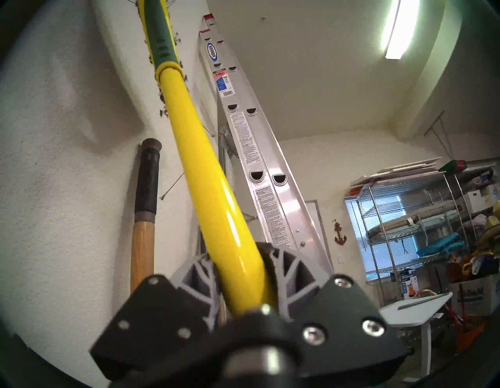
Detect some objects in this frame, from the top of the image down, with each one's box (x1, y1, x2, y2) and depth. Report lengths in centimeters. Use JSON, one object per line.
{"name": "aluminum ladder", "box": [199, 14, 333, 274], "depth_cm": 49.9}
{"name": "metal wire shelf", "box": [357, 171, 444, 201], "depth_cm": 222.0}
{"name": "metal wire shelf", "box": [362, 197, 432, 218], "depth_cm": 243.3}
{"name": "brown anchor decoration", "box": [332, 219, 347, 245], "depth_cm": 246.3}
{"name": "wooden tool handle", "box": [130, 221, 155, 293], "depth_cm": 26.7}
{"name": "metal wire shelf", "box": [379, 253, 449, 274], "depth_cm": 181.5}
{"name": "cardboard box", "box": [390, 269, 419, 299], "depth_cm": 173.0}

